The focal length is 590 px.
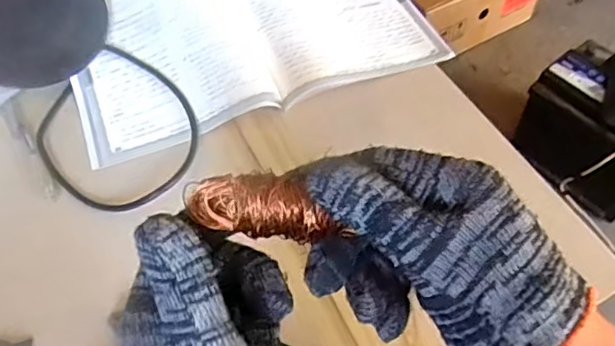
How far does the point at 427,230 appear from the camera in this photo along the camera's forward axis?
0.23 meters

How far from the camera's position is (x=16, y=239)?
496mm

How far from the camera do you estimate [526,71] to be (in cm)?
118.1

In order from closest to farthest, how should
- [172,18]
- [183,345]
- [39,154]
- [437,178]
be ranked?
[183,345]
[437,178]
[39,154]
[172,18]

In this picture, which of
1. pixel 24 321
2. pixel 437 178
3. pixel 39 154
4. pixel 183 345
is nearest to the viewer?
pixel 183 345

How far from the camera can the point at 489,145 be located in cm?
53.7

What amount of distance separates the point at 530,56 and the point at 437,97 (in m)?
0.73

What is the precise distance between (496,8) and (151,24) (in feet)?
2.58

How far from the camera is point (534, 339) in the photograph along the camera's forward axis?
0.23m

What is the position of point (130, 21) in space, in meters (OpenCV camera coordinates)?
(-0.178, -0.153, 0.601)

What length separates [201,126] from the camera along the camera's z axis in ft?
1.78

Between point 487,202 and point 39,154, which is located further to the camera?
point 39,154

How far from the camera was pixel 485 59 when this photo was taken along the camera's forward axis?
120.2cm

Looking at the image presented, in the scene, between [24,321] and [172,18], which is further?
[172,18]

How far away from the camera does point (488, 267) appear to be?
8.96 inches

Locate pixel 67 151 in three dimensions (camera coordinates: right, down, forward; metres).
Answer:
(-0.217, -0.019, 0.542)

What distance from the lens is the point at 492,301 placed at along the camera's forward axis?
22.6 cm

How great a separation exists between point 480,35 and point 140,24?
789 mm

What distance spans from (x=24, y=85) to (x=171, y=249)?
0.43 metres

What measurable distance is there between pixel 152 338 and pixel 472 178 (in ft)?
0.47

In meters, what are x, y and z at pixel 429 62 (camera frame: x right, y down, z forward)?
(0.126, -0.114, 0.600)

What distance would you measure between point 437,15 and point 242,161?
0.71m

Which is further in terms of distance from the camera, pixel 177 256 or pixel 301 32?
pixel 301 32
